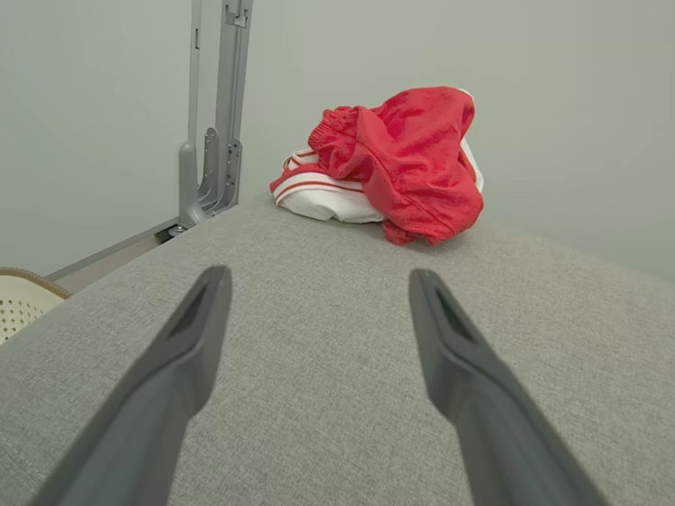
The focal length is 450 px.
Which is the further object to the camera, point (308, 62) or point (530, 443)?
point (308, 62)

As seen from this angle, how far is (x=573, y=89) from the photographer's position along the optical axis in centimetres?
71.2

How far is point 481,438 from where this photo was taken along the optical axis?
0.233 feet

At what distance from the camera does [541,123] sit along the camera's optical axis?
2.454 ft

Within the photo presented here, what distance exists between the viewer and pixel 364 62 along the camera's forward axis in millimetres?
825

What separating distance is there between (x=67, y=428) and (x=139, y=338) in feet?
0.221

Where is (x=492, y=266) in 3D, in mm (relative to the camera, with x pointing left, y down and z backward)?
(-145, 13, -426)

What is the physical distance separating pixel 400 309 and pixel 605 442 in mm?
150

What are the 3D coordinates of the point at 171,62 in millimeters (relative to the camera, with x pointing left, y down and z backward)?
(301, -347, -776)

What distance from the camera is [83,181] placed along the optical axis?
696mm

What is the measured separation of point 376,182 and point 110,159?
1.788 feet

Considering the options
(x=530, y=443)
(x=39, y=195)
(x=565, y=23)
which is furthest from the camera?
(x=565, y=23)

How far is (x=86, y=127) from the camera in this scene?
0.665 m

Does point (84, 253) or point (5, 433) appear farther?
point (84, 253)

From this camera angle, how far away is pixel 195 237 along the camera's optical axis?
0.397 m

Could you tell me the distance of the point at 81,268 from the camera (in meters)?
0.769

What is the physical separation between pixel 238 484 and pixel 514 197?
728mm

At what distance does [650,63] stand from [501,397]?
78.5 centimetres

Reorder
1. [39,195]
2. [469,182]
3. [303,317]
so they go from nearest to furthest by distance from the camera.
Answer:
[303,317] → [469,182] → [39,195]

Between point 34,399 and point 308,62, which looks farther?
point 308,62

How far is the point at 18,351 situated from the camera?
274 mm

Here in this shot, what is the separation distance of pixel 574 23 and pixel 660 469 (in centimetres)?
65.3

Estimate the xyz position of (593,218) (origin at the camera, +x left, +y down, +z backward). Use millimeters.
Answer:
(-428, -58, -770)
